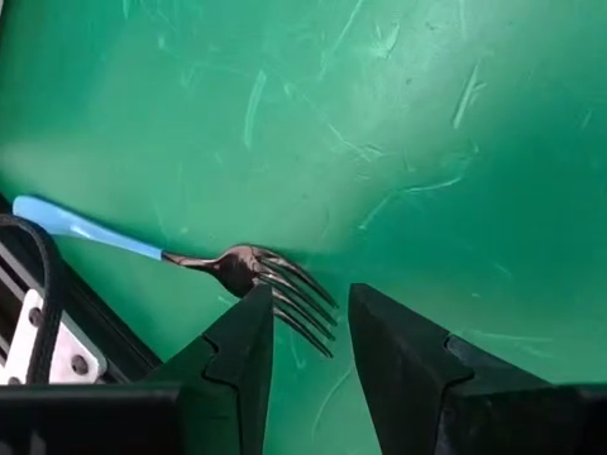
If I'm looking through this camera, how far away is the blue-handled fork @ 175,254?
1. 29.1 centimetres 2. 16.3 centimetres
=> 2. 16.3 centimetres
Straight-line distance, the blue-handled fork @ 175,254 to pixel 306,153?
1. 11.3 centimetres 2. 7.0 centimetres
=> 2. 7.0 centimetres
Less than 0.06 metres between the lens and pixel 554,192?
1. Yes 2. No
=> 2. No
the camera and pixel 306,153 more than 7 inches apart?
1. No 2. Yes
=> 1. No
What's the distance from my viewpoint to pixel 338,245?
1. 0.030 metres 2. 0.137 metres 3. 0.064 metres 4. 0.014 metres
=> 2. 0.137 metres
